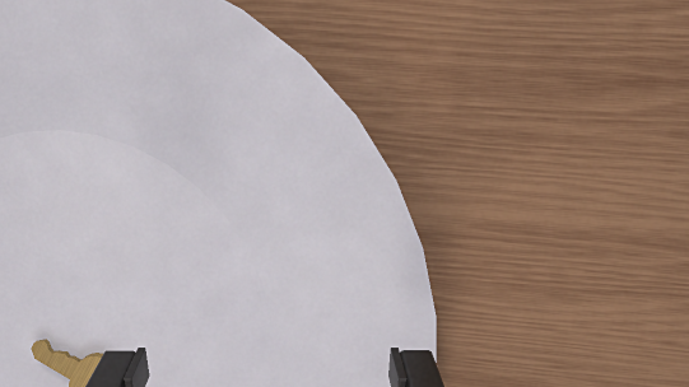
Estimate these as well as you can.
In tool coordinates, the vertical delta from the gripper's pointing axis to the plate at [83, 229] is 2.3cm up.
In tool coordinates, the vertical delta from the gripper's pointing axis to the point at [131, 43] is 8.6cm up.
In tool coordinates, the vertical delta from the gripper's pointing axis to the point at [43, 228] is 2.3cm up.
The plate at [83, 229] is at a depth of 18.3cm.
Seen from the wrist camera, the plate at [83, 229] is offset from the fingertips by 6.8cm left.
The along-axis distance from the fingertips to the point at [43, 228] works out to 4.5cm.
